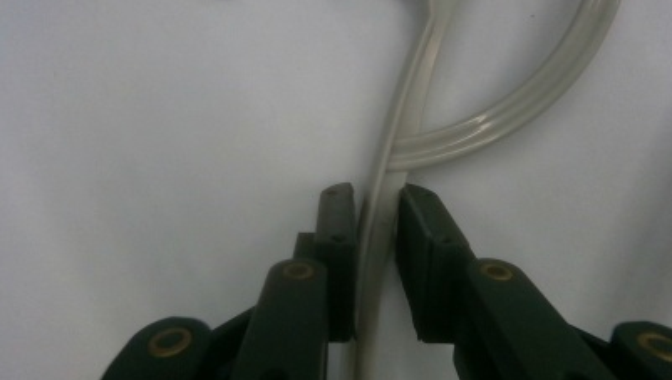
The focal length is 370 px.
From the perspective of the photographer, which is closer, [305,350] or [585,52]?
[305,350]

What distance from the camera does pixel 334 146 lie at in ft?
0.369

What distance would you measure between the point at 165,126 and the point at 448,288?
0.097 metres

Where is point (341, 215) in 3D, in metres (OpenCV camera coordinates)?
(0.001, 0.005, 0.080)

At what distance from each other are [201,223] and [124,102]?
4.6 cm

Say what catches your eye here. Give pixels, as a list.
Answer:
- hanger [381,213]

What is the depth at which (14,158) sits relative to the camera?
0.117 meters

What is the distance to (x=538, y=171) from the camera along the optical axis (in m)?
0.109

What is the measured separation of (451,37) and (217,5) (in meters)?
0.076

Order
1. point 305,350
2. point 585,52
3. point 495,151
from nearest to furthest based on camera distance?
point 305,350
point 585,52
point 495,151

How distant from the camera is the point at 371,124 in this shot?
0.369 feet

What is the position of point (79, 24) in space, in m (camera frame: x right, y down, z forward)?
(-0.083, -0.054, 0.119)

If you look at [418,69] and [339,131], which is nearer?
[418,69]

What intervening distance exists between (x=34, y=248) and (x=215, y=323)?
62mm

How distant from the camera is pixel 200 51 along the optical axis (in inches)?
4.58

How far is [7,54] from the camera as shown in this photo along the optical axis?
4.69 inches

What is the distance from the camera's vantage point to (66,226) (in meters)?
0.115

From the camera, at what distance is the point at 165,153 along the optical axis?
4.52 inches
